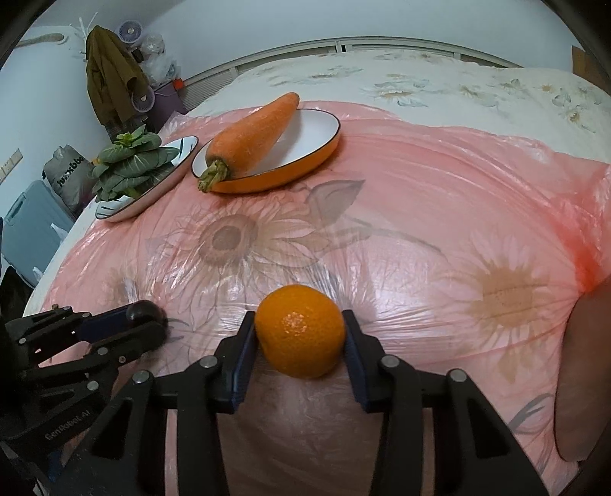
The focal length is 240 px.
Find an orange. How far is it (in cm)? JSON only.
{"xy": [300, 329], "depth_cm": 8.8}
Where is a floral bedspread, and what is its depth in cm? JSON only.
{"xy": [459, 242], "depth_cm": 12.2}
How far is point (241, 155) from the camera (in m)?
0.19
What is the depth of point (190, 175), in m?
0.25
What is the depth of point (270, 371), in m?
0.11
